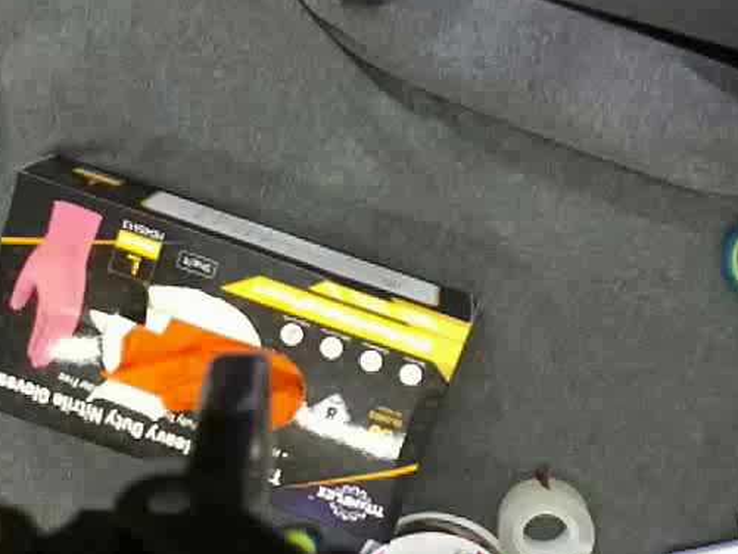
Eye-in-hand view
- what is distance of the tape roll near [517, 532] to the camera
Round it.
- 61 cm
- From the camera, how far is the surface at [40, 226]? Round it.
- 56 cm
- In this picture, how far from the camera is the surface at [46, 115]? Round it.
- 61 cm
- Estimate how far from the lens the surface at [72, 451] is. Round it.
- 65 cm
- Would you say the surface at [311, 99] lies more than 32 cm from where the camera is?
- Yep
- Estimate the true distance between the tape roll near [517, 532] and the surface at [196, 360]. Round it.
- 21 cm
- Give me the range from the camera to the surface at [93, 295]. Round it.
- 56 cm
